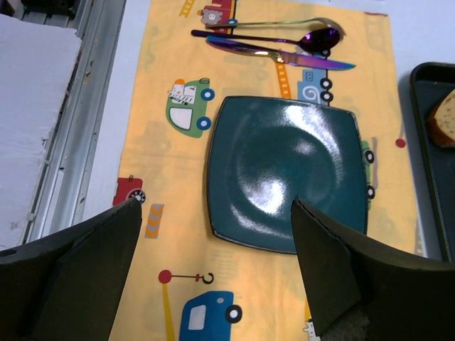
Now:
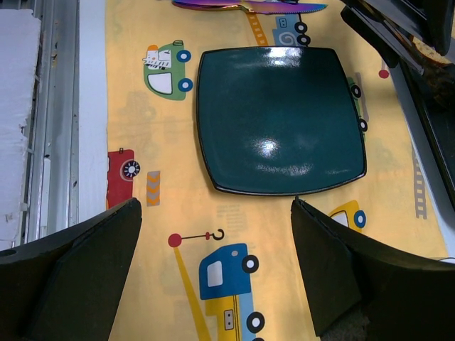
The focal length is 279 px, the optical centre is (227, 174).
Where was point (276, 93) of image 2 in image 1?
[290, 148]
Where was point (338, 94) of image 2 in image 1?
[351, 159]
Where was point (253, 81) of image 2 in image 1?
[269, 132]
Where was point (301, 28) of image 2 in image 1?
[326, 84]
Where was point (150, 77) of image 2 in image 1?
[172, 110]
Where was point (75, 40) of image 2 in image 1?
[109, 63]
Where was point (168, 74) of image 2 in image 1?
[190, 110]
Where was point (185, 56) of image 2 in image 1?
[208, 95]
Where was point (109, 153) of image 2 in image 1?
[119, 178]
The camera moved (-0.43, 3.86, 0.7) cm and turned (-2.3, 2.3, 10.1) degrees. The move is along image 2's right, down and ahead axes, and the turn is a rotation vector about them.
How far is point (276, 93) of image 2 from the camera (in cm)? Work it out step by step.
In image 1: (290, 148)
Lens distortion: small
With the camera's turn undone = (290, 148) rotated by (2.3, -2.3, -10.1) degrees = (272, 127)
Parallax in y = 127 - 93 = 34 px
Pixels from centre = 127 - 174 = -47 px
Depth = (focal length * move down - pixels from centre * move ahead) / parallax = (279 * 3.86 - (-47) * 0.7) / 34 = (1076.94 - (-32.9)) / 34 = 1109.84 / 34 = 32.6 cm
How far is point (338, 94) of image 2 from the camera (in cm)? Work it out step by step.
In image 1: (351, 159)
Lens distortion: small
With the camera's turn undone = (351, 159) rotated by (2.3, -2.3, -10.1) degrees = (333, 128)
Parallax in y = 128 - 94 = 34 px
Pixels from centre = 128 - 174 = -46 px
Depth = (focal length * move down - pixels from centre * move ahead) / parallax = (279 * 3.86 - (-46) * 0.7) / 34 = (1076.94 - (-32.2)) / 34 = 1109.14 / 34 = 32.6 cm
